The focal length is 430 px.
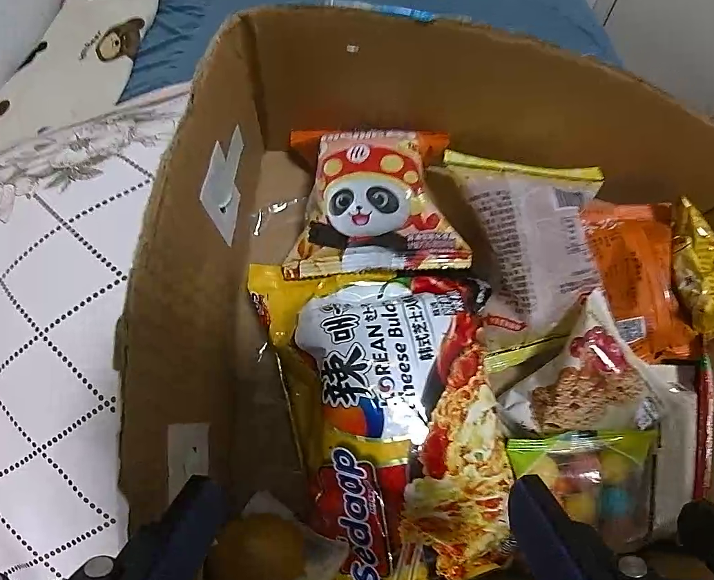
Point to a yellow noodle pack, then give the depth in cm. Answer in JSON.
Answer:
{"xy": [395, 433], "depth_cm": 16.1}

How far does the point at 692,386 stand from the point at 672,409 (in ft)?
0.110

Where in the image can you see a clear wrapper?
(253, 558)

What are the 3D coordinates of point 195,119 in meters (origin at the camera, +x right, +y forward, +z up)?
(-0.058, 0.140, 0.064)

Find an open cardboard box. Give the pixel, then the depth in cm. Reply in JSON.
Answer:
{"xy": [195, 282], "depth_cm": 15.3}

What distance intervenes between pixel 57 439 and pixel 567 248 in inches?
10.93

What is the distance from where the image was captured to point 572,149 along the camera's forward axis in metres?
0.211

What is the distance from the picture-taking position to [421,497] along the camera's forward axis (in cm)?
15.6

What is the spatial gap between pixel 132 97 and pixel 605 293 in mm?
915

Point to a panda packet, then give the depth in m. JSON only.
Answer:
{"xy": [374, 206], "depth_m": 0.185}

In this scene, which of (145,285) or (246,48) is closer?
(145,285)

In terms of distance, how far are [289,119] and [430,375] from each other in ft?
0.496

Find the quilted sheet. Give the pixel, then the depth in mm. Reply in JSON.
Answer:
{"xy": [1, 378], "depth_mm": 180}

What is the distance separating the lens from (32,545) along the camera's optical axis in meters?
0.156

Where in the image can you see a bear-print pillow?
[84,33]

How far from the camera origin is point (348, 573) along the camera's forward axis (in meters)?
0.147

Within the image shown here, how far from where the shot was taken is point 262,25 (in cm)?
15.6

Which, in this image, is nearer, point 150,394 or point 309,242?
point 150,394

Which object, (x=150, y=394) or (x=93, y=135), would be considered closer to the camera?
(x=150, y=394)

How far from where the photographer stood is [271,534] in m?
0.147

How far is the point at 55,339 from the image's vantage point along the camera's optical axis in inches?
7.47

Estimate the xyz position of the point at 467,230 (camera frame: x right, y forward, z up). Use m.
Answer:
(0.060, 0.228, 0.034)

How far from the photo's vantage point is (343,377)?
16.6cm
